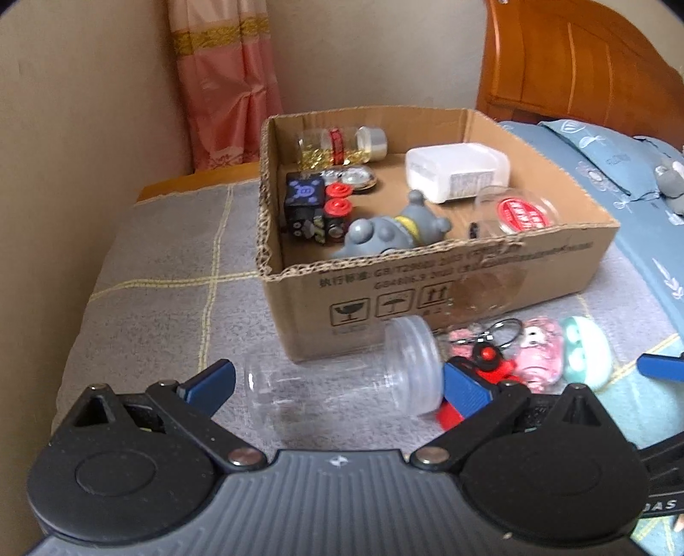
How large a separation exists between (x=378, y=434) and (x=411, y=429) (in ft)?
0.061

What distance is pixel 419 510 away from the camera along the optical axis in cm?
4.4

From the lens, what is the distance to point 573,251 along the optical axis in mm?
167

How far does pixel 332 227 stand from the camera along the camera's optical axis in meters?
0.216

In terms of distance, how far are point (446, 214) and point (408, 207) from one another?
7.1 cm

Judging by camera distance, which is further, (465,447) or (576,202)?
(576,202)

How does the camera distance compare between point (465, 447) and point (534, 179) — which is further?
point (534, 179)

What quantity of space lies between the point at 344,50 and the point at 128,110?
2.325 feet

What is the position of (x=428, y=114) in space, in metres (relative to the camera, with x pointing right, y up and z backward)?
(0.105, 0.201, -0.323)

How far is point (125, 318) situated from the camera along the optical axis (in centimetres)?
20.7

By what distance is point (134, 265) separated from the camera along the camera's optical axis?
0.805ft

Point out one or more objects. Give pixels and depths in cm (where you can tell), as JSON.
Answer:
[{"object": "pink curtain", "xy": [227, 86], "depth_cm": 57.7}, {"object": "bead jar", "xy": [338, 146], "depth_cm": 29.0}, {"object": "grey toy", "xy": [385, 233], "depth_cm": 18.4}, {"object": "cardboard box", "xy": [428, 282], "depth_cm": 15.7}, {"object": "clear plastic jar", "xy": [342, 385]}, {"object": "black cube", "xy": [306, 205], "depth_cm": 22.0}]

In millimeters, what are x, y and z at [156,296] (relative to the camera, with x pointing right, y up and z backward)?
(-144, -7, -223)

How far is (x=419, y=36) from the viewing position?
0.772 metres

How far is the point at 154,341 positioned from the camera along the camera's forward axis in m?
0.196

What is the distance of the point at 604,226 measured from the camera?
157mm

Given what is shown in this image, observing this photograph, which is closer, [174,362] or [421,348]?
[421,348]

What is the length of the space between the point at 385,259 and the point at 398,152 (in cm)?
26.6
